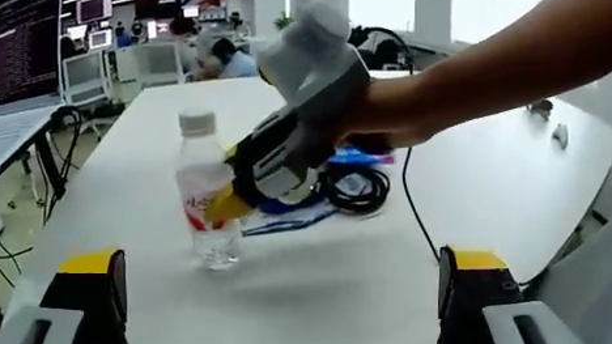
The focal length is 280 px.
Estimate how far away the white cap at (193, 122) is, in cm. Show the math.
True span ≈ 3.1 cm
Endpoints: (179, 122), (215, 122)
Span in the image = 215 − 179 = 36 px
Distance = focal length × true span ÷ span in the image = 280 × 3.1 ÷ 36 = 24.1 cm
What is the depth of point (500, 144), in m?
0.53
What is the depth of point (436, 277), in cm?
24.3
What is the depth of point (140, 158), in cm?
52.7
